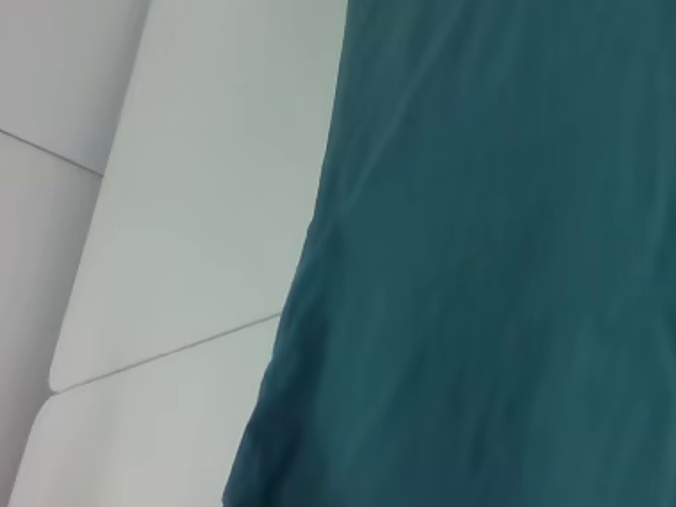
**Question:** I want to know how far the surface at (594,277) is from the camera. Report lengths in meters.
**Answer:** 0.452 meters, roughly.

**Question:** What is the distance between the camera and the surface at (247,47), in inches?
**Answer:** The depth is 33.8 inches.

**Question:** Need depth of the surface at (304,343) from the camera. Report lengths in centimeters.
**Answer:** I'd estimate 60.8 centimeters.

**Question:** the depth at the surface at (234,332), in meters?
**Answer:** It's roughly 0.694 meters from the lens.

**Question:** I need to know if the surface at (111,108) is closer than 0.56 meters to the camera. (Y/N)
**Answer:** N

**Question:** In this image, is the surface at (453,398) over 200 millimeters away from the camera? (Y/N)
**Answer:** Y

